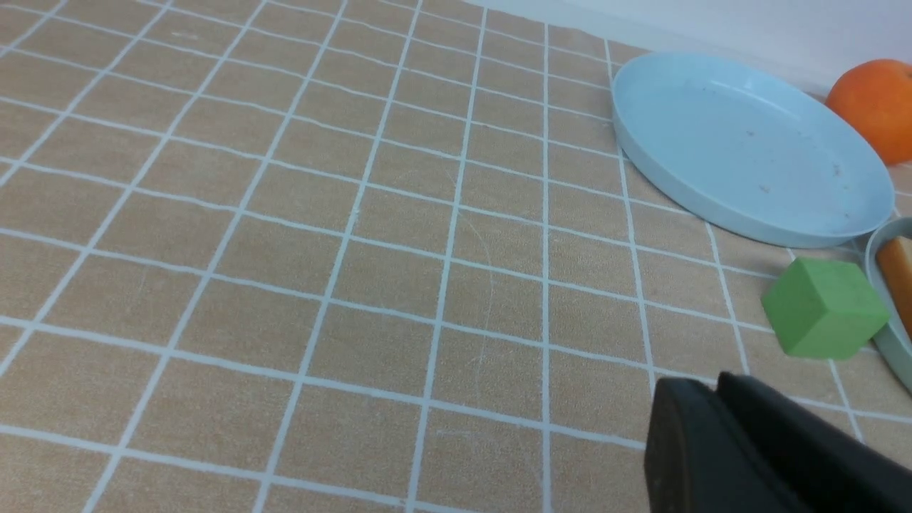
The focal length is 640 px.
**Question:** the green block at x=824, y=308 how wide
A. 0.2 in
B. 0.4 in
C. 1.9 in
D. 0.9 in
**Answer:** C

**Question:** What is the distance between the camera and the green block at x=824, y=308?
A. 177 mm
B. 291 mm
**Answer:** B

